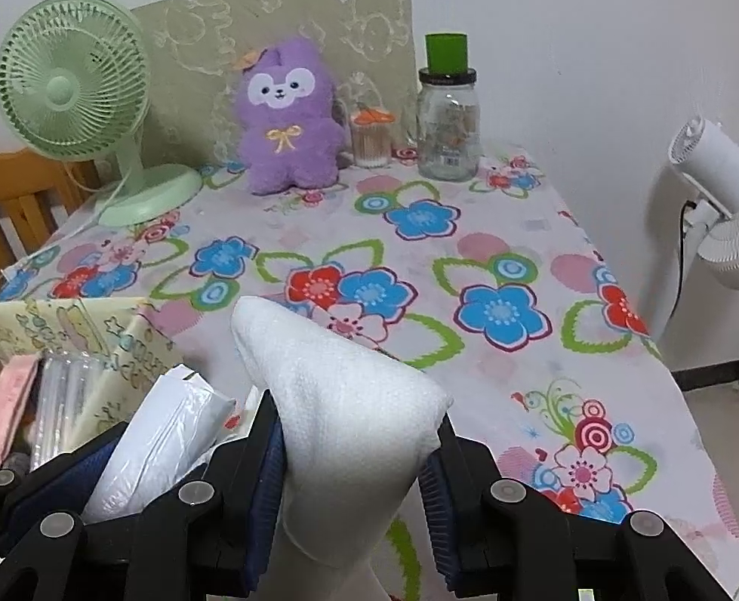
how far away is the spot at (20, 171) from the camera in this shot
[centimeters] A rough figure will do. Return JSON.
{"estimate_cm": 66}

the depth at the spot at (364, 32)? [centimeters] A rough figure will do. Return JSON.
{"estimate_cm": 60}

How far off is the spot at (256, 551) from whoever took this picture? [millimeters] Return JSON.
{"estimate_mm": 75}

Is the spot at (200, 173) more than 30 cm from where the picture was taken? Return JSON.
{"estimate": true}

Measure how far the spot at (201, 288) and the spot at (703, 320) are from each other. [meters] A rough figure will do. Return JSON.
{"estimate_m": 1.15}

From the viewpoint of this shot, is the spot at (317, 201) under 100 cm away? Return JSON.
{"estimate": true}

